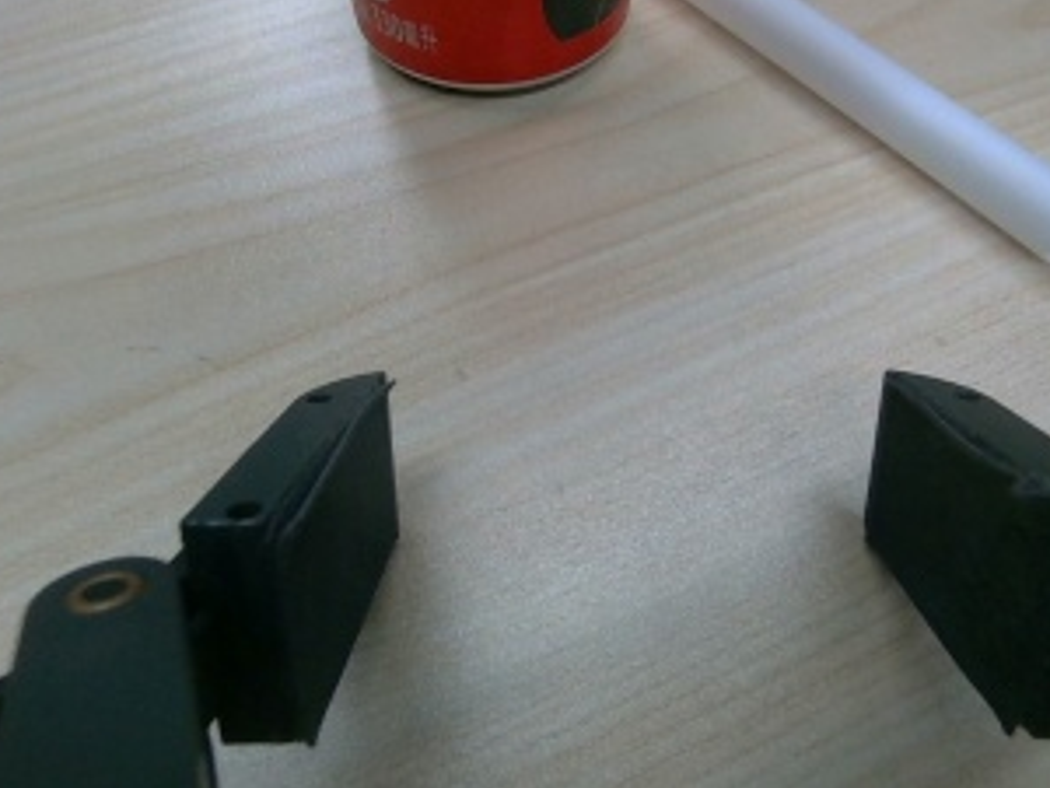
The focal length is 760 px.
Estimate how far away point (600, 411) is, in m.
0.11
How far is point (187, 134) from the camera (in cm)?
14.3
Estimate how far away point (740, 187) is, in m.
0.14
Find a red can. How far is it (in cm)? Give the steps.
Pixel: (488, 22)
Endpoints: (358, 22), (621, 22)
Size in the image = 621 - 358 = 263 px
Physical size: about 5.0 cm
Depth = focal length * physical size / size in the image = 760 * 5.0 / 263 = 14.4 cm
